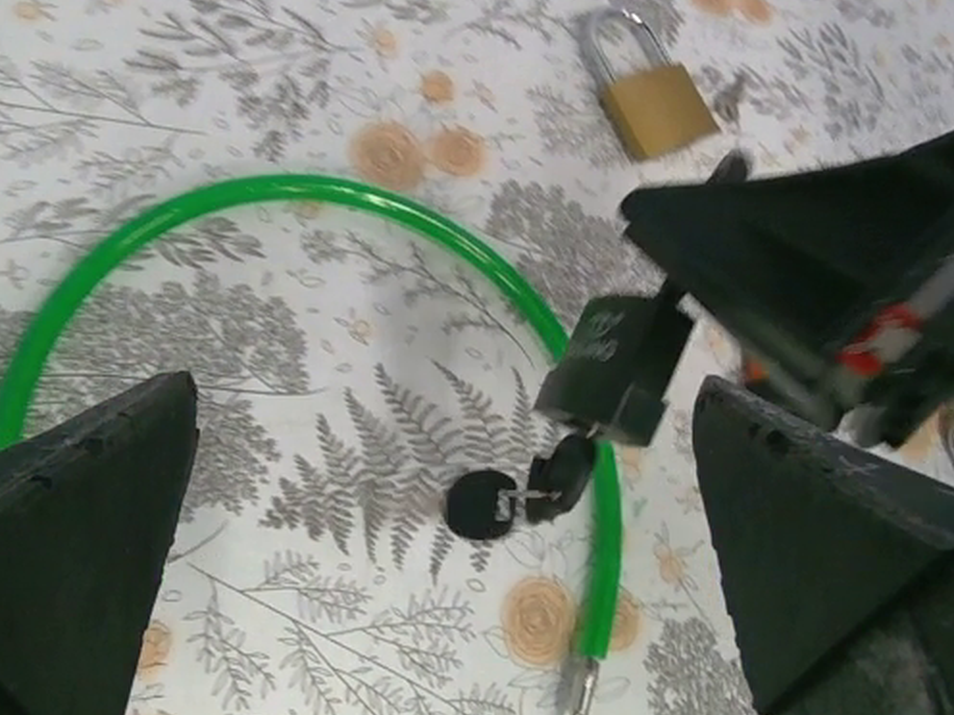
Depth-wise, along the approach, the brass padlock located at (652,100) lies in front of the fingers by 32.3 cm.
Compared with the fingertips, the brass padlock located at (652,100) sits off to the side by 12.3 cm right.
